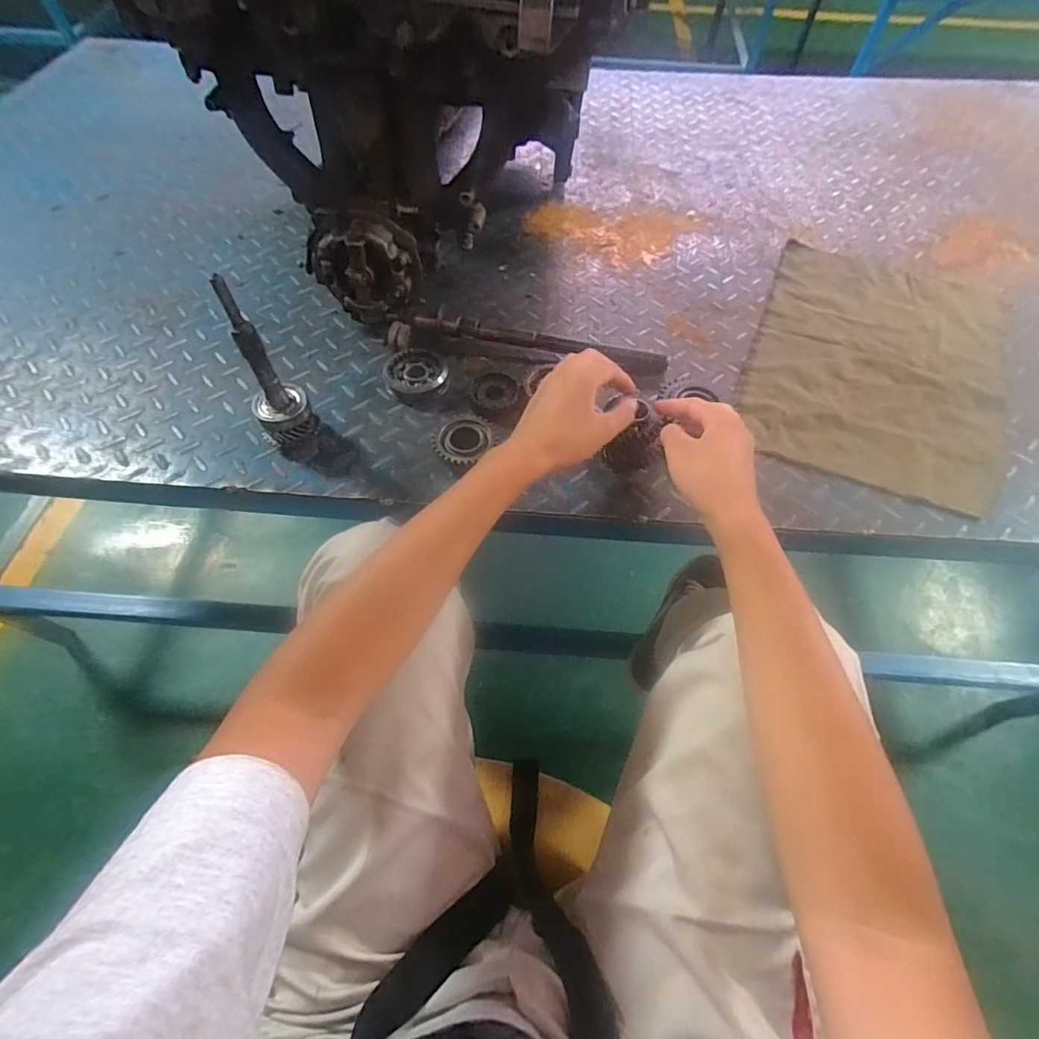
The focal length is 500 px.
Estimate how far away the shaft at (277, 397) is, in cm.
46.3
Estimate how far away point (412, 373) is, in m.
0.569
